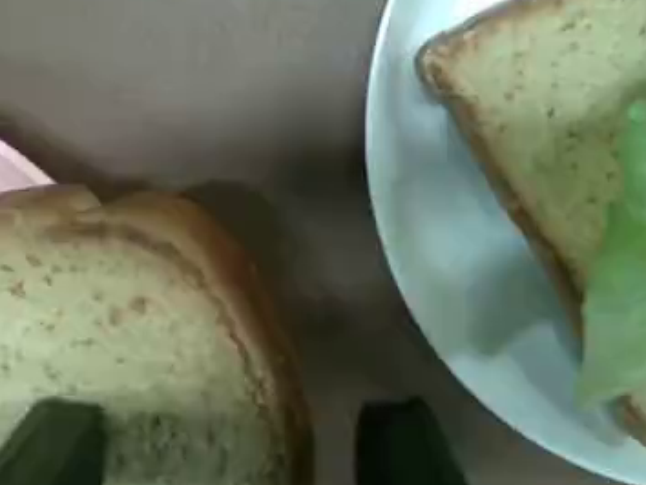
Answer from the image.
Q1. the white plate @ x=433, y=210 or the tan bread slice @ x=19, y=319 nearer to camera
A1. The tan bread slice is the nearer one.

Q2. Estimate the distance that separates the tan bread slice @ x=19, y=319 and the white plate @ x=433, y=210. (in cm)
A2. ~10.1 centimetres

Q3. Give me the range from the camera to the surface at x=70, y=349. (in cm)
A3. I'd estimate 15.3 centimetres.

